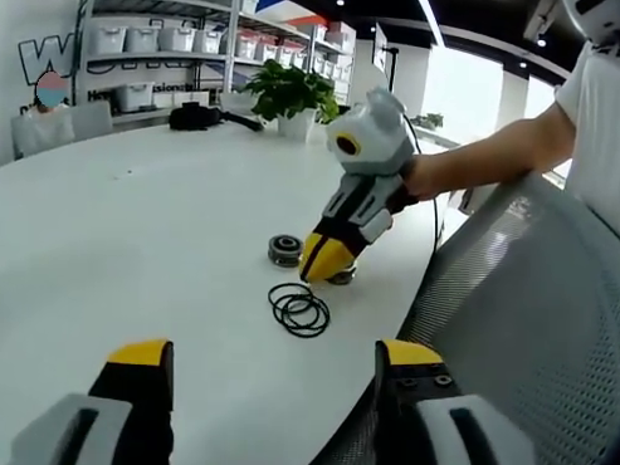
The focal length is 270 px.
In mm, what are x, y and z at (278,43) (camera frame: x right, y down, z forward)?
(-397, -2785, 3177)

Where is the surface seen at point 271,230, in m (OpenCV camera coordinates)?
(-0.055, -0.003, 0.371)

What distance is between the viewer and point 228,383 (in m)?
0.172

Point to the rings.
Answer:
[299,309]

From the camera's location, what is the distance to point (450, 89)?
4277 millimetres

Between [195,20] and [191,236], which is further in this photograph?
[195,20]

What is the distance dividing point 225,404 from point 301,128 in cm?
93.5

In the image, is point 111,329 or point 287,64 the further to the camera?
point 287,64

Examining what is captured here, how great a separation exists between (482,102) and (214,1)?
4.979 metres

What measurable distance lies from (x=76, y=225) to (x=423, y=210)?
64.9 cm

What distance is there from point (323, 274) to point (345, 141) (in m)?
0.127

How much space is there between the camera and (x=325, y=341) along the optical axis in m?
0.224

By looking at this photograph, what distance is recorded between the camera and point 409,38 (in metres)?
4.212

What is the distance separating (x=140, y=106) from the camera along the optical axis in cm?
180.8

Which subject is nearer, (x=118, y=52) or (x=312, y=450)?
(x=312, y=450)

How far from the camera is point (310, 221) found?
41.2 centimetres

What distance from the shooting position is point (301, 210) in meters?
0.441

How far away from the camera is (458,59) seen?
3942 mm
